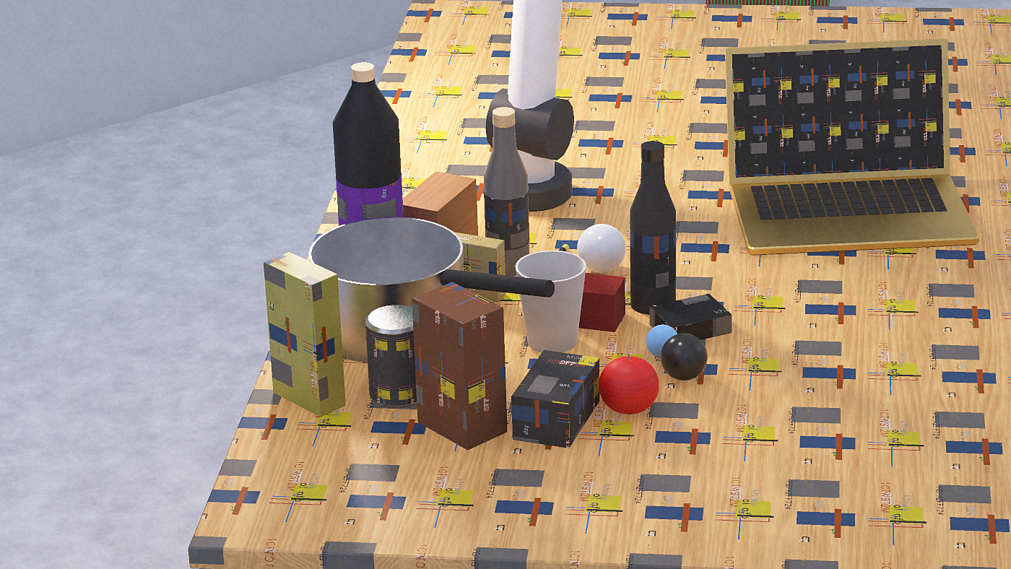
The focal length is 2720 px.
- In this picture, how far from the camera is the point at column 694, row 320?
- 3.51 meters.
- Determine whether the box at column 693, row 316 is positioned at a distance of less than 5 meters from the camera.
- Yes.
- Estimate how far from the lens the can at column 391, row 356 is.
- 3.35 meters.
